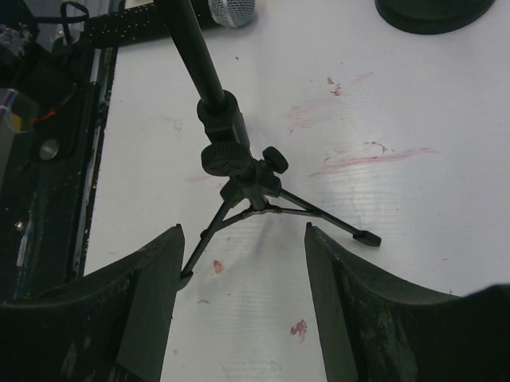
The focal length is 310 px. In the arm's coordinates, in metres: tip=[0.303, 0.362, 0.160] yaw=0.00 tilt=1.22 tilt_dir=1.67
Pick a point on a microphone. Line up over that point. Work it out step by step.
Microphone: pixel (139, 24)
Where the gripper would land: (290, 265)
Offset right in the image ≈ -0.175 m
Offset up in the image ≈ 0.299 m
Image right, in the arm's axes = (cos(yaw), sin(yaw)) = (cos(0.00), sin(0.00)) = (1.000, 0.000)
Image up, in the arm's axes = (-sin(yaw), cos(yaw)) = (0.000, 1.000)
Move = offset right * image right + offset up * image up = -0.175 * (1.000, 0.000) + 0.299 * (0.000, 1.000) = (-0.175, 0.299) m
Target = tip + move = (0.303, 0.362) + (-0.175, 0.299) = (0.128, 0.661) m
Length of the move = sqrt((-0.175)^2 + 0.299^2) = 0.346 m
Lined up before the move (within 0.02 m)? 0.346 >= 0.02, so no
